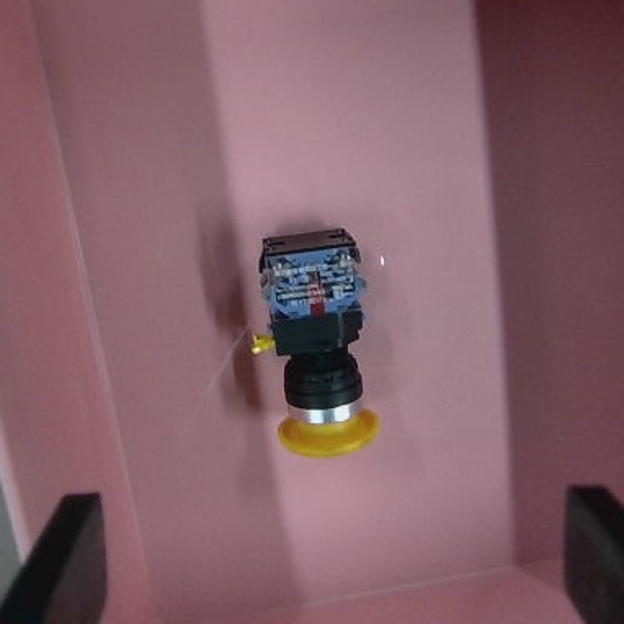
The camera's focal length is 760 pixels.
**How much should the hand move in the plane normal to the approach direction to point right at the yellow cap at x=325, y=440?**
right by 0.6 cm, then down by 2.7 cm

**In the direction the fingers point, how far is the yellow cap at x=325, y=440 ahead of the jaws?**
10.8 cm

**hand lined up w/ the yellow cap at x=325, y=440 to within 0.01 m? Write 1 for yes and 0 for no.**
0

